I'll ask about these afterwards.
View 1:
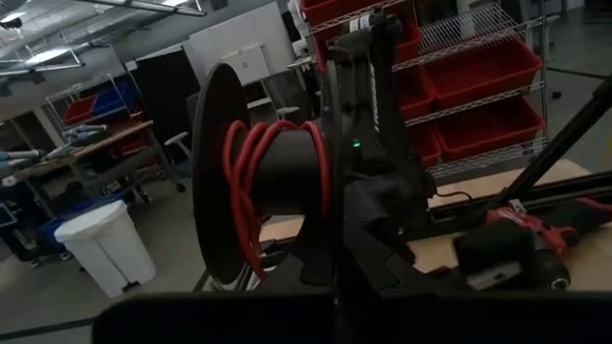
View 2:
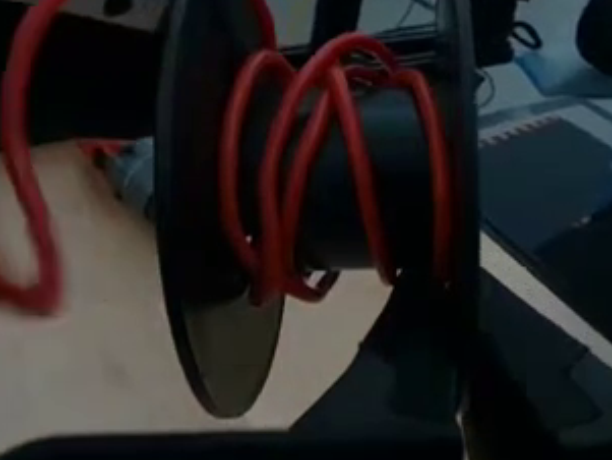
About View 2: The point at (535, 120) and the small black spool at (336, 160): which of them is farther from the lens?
the point at (535, 120)

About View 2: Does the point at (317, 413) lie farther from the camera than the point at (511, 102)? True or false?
false

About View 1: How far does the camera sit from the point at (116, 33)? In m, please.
4.97 m

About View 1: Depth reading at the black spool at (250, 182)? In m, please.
0.11 m

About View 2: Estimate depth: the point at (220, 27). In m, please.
0.12 m

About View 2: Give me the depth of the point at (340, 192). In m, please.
0.11 m

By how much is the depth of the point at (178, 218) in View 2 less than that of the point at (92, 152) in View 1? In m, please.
2.97 m

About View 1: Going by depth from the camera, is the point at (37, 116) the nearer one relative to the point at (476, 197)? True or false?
false

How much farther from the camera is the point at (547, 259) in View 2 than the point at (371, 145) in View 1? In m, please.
0.18 m

